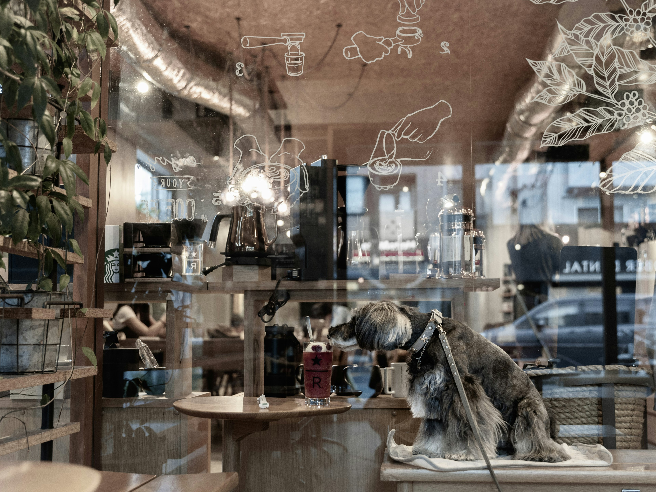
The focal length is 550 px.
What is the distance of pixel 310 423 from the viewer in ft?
7.34

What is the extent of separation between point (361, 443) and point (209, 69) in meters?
1.74

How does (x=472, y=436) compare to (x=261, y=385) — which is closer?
(x=472, y=436)

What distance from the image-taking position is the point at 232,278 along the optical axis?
2350 mm

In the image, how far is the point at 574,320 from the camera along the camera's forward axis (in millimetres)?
2236

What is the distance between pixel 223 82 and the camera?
2445 mm

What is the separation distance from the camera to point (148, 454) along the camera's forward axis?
91.8 inches

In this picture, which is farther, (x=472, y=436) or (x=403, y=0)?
(x=403, y=0)

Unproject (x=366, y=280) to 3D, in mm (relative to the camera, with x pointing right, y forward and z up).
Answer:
(160, 2307, -146)

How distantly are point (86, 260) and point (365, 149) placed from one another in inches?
49.4

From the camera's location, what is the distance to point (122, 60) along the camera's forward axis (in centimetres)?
250

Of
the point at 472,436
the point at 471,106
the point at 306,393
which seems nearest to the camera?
the point at 472,436

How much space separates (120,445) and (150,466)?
16 cm

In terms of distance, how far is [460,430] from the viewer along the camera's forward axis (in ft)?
5.49

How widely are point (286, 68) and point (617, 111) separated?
4.68 feet

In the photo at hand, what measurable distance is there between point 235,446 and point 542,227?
4.88ft

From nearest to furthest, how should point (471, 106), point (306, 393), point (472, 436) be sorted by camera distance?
point (472, 436), point (306, 393), point (471, 106)

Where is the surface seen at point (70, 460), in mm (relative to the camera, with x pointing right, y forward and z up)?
(-1024, 2178, -852)

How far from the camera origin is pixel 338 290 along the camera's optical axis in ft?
7.58

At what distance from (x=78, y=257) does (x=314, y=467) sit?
1.24 m

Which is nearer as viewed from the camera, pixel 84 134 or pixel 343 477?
pixel 84 134

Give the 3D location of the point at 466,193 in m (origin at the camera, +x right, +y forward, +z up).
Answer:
(0.58, 2.29, 0.22)

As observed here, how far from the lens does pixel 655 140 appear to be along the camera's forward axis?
7.47ft
